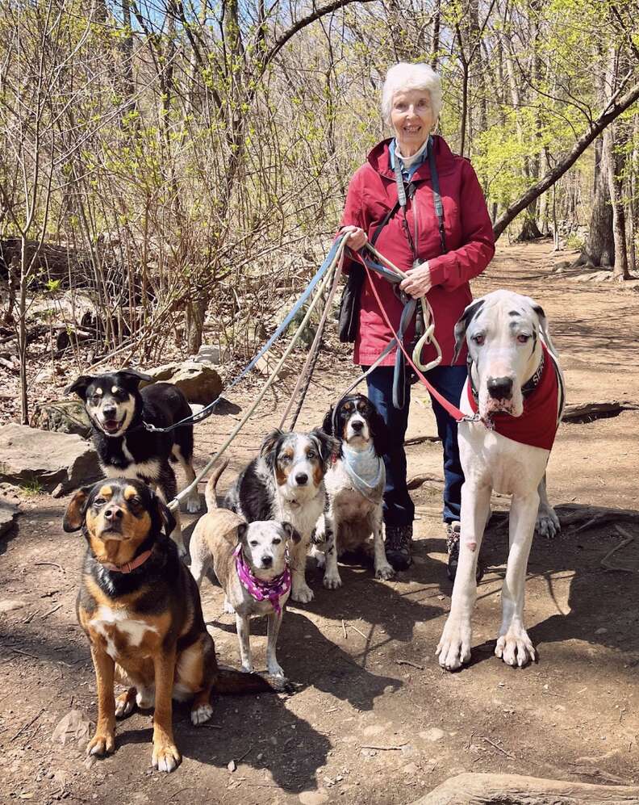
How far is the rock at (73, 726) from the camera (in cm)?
314.6
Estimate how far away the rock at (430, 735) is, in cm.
304.1
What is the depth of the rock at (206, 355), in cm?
959.4
